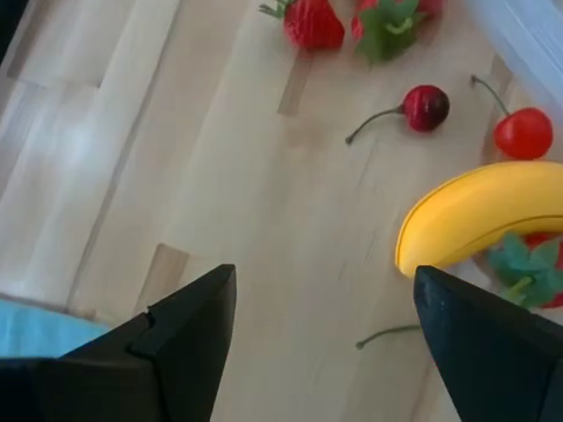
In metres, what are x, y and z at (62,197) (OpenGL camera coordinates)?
(-0.147, 0.009, -0.258)

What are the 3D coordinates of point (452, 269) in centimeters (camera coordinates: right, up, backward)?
(8.6, -2.9, -18.7)

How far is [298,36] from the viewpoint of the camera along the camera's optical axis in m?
0.214

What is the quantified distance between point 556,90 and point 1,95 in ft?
1.205

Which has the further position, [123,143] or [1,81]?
[1,81]

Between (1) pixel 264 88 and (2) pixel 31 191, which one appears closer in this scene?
(1) pixel 264 88

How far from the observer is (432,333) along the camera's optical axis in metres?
0.094

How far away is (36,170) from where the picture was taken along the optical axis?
10.56 inches

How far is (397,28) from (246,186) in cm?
11.6

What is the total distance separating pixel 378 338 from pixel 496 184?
0.092m

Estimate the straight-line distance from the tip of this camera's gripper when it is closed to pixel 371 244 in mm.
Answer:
97

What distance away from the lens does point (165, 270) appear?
22.8 centimetres

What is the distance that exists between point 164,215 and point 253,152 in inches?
2.64

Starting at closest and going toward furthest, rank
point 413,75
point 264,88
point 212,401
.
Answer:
point 212,401, point 413,75, point 264,88

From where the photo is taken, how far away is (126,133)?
0.832 ft

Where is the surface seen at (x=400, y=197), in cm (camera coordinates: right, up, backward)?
(6.3, 0.7, -20.0)

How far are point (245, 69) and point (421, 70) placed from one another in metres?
0.105

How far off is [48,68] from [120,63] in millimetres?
62

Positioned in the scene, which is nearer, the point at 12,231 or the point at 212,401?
the point at 212,401

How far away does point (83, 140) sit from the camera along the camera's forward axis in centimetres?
26.2

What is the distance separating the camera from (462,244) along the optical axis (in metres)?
0.165

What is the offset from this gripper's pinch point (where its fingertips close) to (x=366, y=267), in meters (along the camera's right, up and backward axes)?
(0.032, -0.010, -0.089)

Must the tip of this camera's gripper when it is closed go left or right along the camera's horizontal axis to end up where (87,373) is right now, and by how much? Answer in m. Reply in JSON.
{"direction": "left", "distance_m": 0.035}

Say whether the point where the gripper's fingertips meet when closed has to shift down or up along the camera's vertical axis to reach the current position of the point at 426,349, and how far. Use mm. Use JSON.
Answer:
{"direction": "down", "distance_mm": 48}

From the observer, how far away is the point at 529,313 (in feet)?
0.242

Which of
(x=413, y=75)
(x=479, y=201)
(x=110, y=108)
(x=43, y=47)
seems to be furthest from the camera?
(x=43, y=47)

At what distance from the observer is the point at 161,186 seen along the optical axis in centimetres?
23.9
